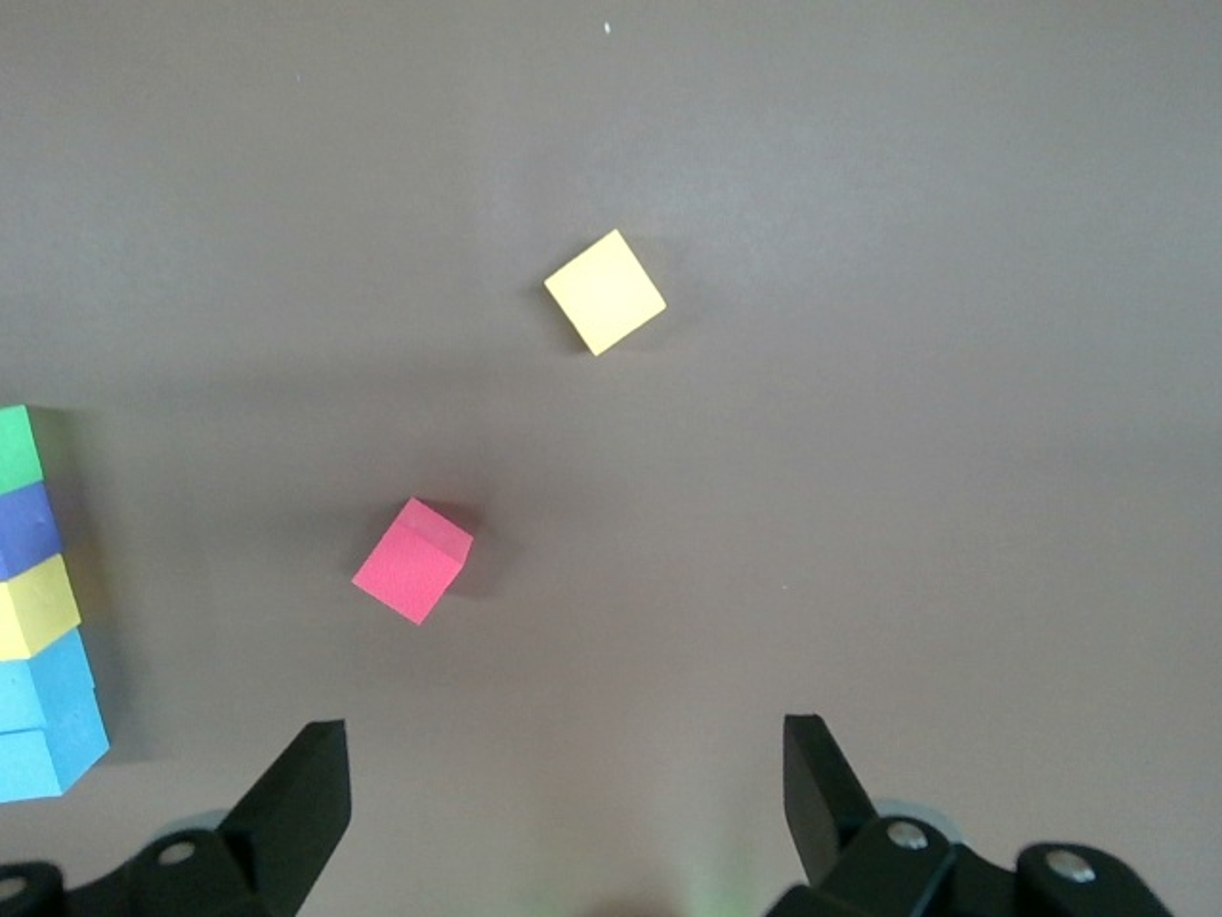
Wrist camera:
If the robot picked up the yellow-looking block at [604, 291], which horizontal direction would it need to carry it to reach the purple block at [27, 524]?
left
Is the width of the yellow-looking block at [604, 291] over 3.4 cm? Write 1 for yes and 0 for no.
1
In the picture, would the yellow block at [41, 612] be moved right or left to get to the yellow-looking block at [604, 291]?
right
